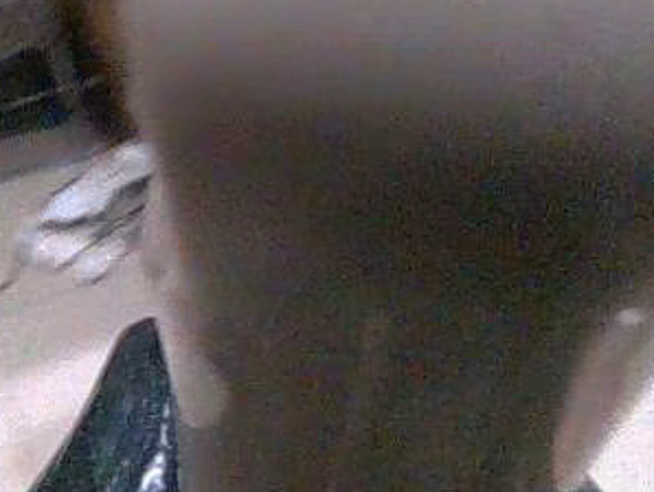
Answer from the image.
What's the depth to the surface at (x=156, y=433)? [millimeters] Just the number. 63
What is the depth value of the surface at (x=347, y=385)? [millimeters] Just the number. 57
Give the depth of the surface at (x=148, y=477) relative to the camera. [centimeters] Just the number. 6.0
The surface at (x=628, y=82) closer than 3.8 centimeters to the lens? no
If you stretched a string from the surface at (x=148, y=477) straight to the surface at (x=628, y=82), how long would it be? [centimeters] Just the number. 3.9
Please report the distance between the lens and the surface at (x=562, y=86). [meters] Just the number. 0.054
